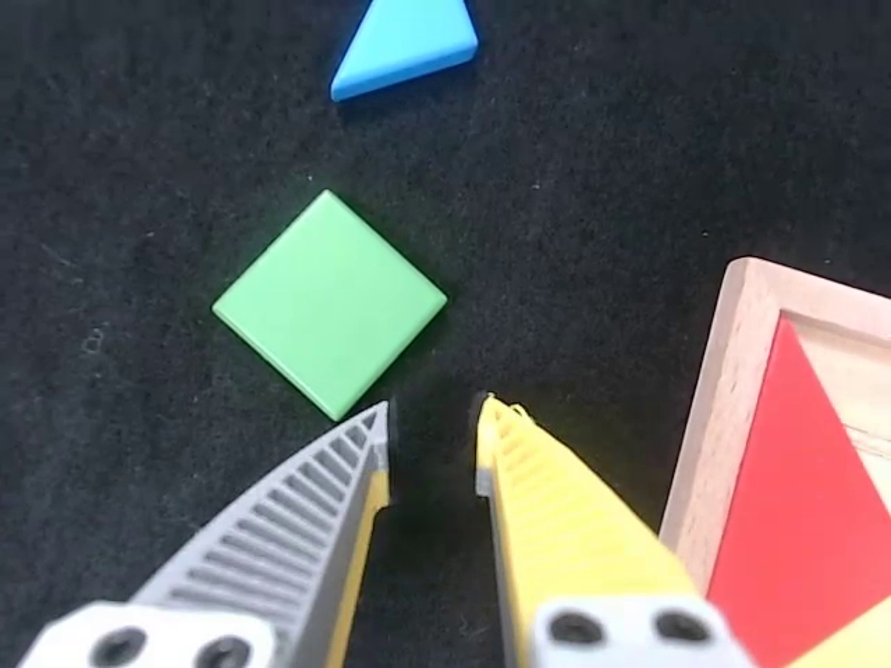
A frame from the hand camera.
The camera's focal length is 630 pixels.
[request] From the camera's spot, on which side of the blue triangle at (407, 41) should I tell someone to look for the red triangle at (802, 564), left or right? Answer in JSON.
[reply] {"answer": "right"}
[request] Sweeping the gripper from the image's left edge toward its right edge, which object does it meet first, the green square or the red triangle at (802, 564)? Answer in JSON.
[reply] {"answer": "the green square"}
